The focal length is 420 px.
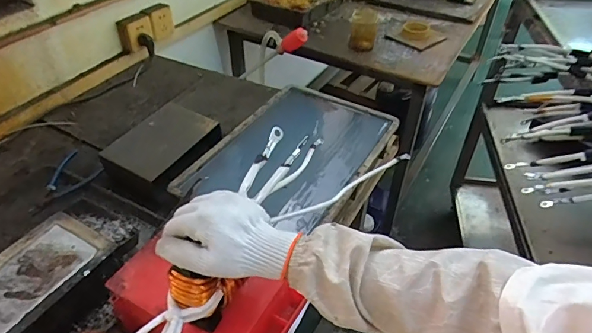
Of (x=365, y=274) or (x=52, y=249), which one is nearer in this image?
(x=365, y=274)

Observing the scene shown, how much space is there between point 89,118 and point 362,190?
71.6 cm

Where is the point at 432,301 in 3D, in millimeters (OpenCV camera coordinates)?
(127, 126, 389)

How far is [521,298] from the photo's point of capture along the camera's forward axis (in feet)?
1.09

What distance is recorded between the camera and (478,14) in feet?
5.20

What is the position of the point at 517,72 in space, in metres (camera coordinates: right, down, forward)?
(0.449, -0.190, 0.846)

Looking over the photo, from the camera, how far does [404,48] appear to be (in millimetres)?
1392

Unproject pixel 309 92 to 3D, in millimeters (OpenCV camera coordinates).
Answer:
(32, -180, 1007)

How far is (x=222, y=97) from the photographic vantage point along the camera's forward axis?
3.586 feet

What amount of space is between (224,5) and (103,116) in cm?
71.6

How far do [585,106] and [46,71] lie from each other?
1.20 metres

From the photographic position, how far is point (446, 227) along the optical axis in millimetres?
1776

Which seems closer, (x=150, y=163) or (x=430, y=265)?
(x=430, y=265)

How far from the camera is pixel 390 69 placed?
4.186 feet

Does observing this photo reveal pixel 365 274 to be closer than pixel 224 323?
Yes

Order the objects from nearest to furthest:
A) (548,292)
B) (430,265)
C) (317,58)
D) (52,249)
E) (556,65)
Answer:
(548,292) → (430,265) → (52,249) → (556,65) → (317,58)

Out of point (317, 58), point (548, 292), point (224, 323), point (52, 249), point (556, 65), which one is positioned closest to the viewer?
point (548, 292)

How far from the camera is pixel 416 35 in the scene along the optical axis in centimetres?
142.3

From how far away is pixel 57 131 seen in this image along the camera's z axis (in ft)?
3.36

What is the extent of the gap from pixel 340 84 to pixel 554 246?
65.16 inches

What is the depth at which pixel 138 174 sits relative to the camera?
31.20 inches

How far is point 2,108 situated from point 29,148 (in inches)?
4.82

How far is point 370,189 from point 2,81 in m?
0.89
